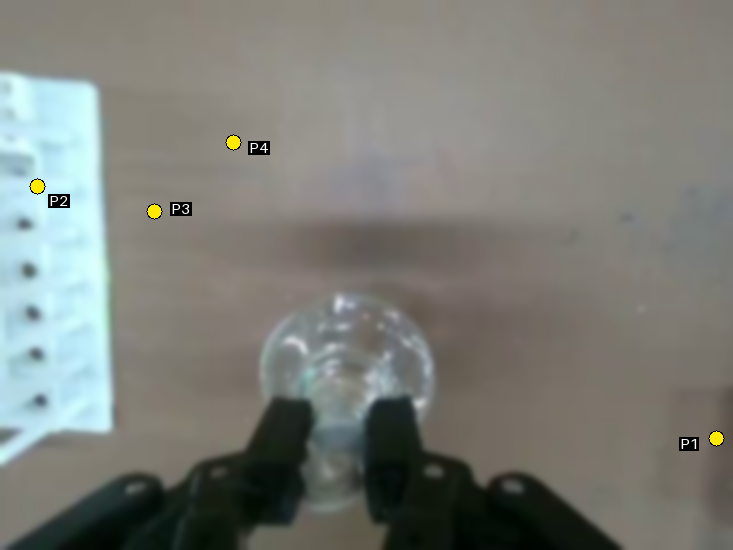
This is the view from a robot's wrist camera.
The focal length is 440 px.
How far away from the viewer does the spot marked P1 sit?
29 cm
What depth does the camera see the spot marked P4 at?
26 cm
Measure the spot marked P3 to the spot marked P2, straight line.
7 cm
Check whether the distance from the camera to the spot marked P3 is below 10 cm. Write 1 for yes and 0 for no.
0
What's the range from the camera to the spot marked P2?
26 cm
